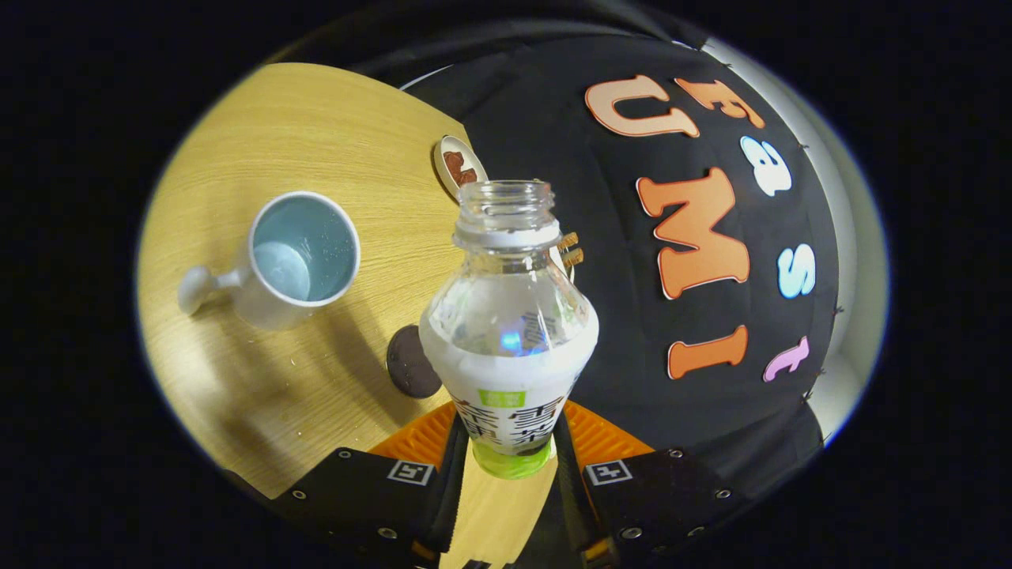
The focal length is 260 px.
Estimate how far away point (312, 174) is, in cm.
17.8
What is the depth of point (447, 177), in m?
0.425
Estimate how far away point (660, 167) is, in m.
0.492
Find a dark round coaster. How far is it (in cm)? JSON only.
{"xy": [413, 374], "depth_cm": 25.8}
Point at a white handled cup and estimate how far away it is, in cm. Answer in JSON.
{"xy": [293, 273], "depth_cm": 15.4}
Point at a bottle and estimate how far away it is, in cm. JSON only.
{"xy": [507, 326], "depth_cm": 7.1}
